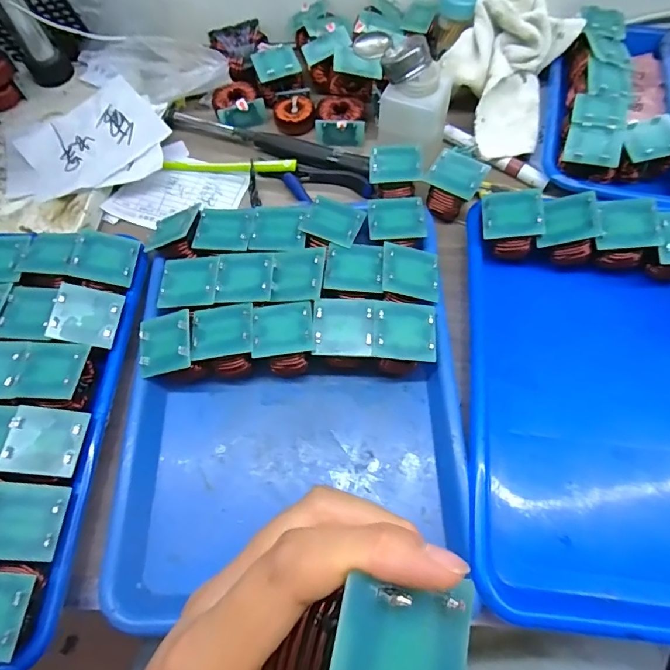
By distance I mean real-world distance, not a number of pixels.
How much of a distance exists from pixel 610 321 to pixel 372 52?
316 millimetres

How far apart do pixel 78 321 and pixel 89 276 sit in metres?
0.044

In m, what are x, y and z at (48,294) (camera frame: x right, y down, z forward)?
(-0.239, -0.034, 0.375)

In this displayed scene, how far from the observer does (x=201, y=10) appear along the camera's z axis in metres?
0.501

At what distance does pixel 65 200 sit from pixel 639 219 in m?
0.512

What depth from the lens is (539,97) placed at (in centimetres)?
47.4

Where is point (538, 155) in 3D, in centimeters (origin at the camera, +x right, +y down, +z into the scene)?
(20.4, -18.0, 45.2)

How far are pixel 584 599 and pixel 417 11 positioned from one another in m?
0.566

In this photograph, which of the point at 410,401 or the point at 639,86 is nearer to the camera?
the point at 410,401

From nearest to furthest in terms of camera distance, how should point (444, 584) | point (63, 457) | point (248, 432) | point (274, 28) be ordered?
point (444, 584) < point (63, 457) < point (248, 432) < point (274, 28)

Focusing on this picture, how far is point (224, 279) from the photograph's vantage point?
0.366 m

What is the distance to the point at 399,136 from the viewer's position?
16.71 inches

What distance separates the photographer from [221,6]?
50.6 centimetres

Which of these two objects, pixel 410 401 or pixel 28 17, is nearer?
pixel 410 401

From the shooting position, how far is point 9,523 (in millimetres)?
290

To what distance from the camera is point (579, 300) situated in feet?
1.290

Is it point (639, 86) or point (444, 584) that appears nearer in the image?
point (444, 584)

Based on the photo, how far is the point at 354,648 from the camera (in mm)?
102

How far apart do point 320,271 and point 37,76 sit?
429mm

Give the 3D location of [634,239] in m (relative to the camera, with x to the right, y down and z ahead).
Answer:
(0.237, -0.075, 0.357)

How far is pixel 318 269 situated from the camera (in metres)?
0.354

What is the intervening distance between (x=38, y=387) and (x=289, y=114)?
0.354 metres

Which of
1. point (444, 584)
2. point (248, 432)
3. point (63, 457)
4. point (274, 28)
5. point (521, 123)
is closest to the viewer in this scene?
point (444, 584)
